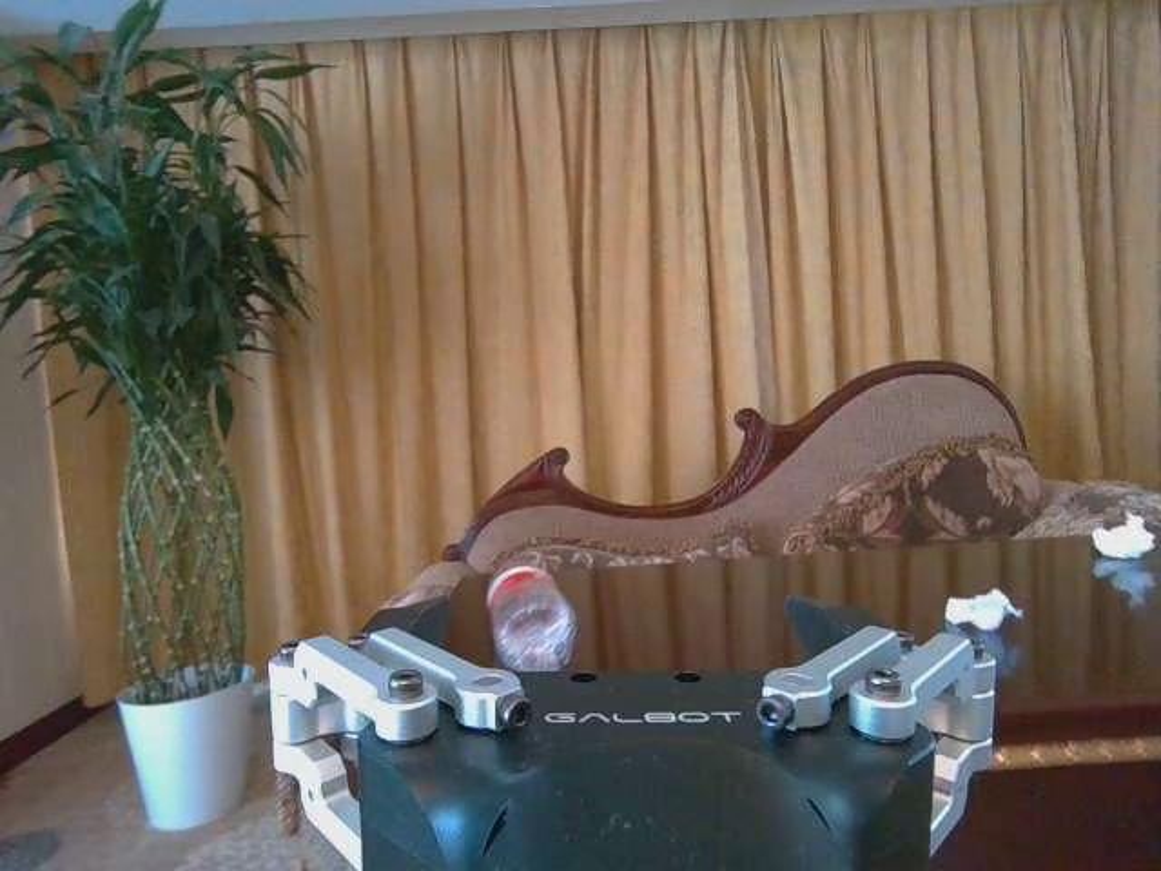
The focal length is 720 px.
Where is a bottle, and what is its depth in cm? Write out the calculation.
Pixel: (534, 617)
Edge pixels: (490, 618), (574, 618)
Size in pixels = 574 - 490 = 84 px
Real size ≈ 6.5 cm
Distance from the camera = focal length · real size / size in pixels = 720 · 6.5 / 84 = 55.7 cm
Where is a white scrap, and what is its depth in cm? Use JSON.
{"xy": [985, 612], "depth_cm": 58.4}
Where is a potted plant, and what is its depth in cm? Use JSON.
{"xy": [158, 280], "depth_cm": 178.5}
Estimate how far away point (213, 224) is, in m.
1.700
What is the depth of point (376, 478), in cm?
259.3
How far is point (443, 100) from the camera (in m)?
2.535
